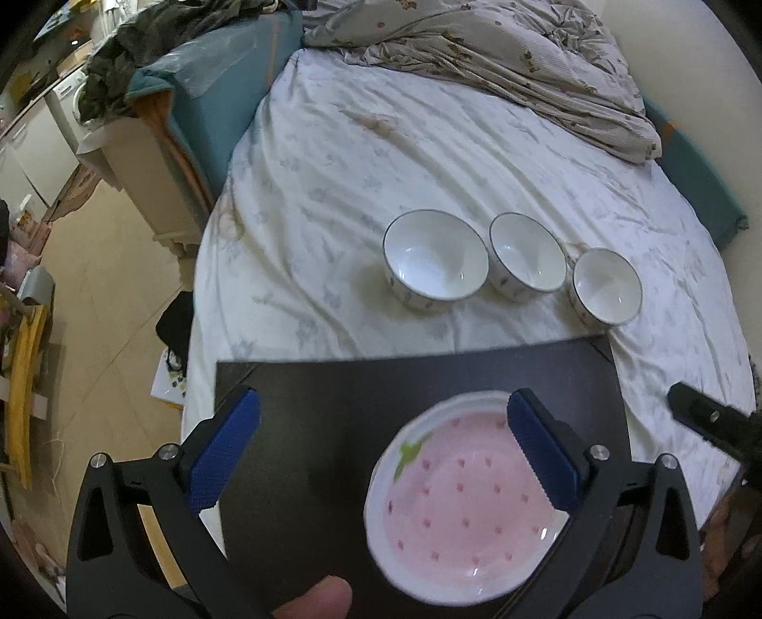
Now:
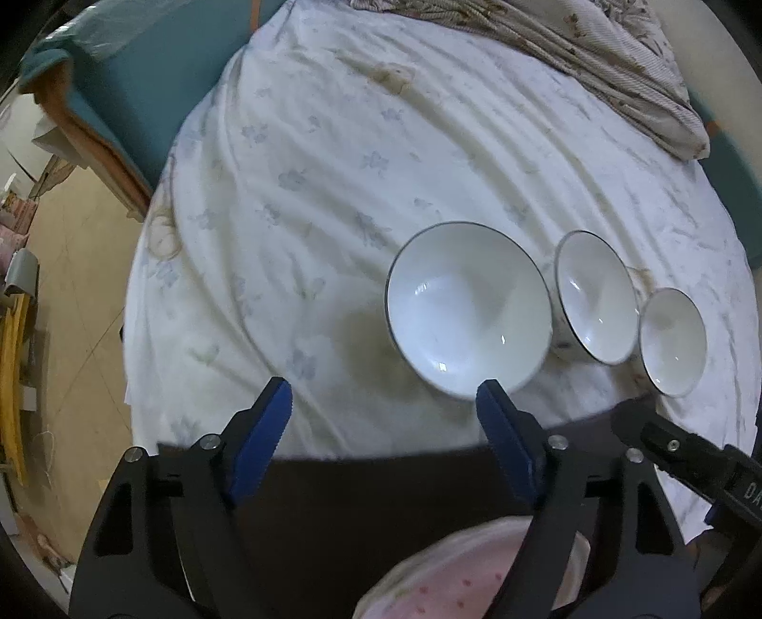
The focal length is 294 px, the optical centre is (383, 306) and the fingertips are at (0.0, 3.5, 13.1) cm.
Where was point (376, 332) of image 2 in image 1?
[379, 279]
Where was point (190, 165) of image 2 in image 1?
[244, 183]
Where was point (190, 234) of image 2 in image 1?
[251, 224]
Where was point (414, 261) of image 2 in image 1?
[399, 234]
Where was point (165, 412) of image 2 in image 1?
[227, 338]
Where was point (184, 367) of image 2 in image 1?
[245, 307]
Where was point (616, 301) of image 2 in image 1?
[549, 258]
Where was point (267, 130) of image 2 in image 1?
[299, 163]
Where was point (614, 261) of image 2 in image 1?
[544, 233]
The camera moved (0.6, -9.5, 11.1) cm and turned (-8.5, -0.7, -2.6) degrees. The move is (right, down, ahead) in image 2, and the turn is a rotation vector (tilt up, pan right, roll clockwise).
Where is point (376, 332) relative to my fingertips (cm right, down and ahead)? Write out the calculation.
In image 1: (379, 279)
Lens distortion: small
Corrected for the turn = (379, 279) rotated by (8.5, 0.7, 2.6) degrees = (385, 234)
Disparity in y = 234 - 332 = -98 px
Pixels from centre = 234 - 306 = -72 px
Depth = (focal length * move down - pixels from centre * move ahead) / disparity = (294 * (-9.5) - (-72) * 11.1) / (-98) = (-2793 - (-799.2)) / (-98) = -1993.8 / (-98) = 20.3 cm
Right of the camera = (x - centre x) * depth / focal length = (376 - 383) * 20.3 / 294 = -0.5 cm
Down from the camera = (y - centre y) * depth / focal length = (332 - 306) * 20.3 / 294 = 1.8 cm
Offset = (right, down, depth) - fingertips = (-0.5, 1.8, 20.3) - (0.0, 3.5, 13.1) = (-0.5, -1.7, 7.2) cm
Between the fingers? no
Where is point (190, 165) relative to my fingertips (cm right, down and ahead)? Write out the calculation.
In image 1: (244, 183)
Lens distortion: too large to triangulate
Depth: about 21.3 cm
Right of the camera: about -18.6 cm
Down from the camera: about -13.5 cm
Offset = (right, down, depth) - fingertips = (-18.6, -13.5, 21.3) - (0.0, 3.5, 13.1) = (-18.6, -17.0, 8.2) cm
Between the fingers? no
